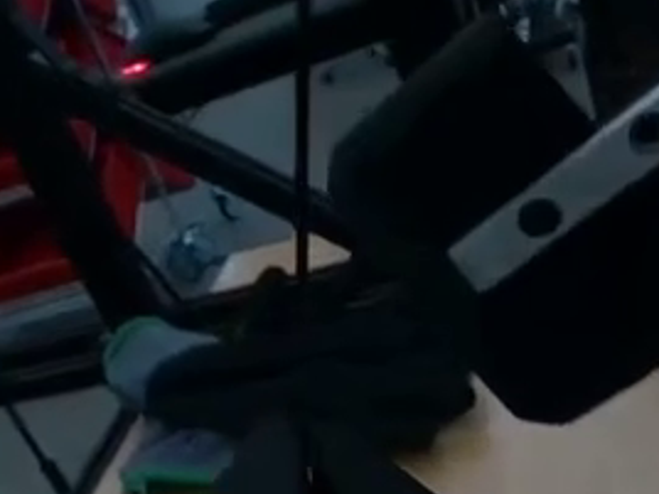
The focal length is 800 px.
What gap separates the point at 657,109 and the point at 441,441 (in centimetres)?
29.6

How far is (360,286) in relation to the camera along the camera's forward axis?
49.7 centimetres

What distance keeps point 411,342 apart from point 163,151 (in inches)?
7.76

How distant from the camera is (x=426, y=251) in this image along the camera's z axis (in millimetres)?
156

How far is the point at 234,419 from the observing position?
0.438m

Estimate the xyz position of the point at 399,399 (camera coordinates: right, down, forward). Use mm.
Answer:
(35, 79, 417)

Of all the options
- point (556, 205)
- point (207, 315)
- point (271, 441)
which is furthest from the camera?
point (207, 315)

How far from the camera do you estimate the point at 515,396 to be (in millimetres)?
157

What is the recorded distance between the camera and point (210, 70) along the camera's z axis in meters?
0.922

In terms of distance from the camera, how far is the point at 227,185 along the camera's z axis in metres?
0.507

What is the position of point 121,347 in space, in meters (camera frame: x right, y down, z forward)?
(-0.140, 0.068, 0.522)

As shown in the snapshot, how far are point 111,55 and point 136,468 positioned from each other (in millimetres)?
2362

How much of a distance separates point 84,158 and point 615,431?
360 millimetres

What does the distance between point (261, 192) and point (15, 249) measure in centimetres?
209.4

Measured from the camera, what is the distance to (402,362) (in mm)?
434

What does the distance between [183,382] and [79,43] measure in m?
2.234

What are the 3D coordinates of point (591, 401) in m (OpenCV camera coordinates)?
(0.049, 0.030, 0.158)

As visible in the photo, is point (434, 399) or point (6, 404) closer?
point (434, 399)

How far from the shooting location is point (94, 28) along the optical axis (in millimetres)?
2522

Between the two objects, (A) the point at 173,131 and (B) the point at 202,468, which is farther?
(A) the point at 173,131

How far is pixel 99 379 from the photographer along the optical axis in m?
0.592

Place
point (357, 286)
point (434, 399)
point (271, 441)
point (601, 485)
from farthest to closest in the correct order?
point (357, 286) → point (434, 399) → point (601, 485) → point (271, 441)
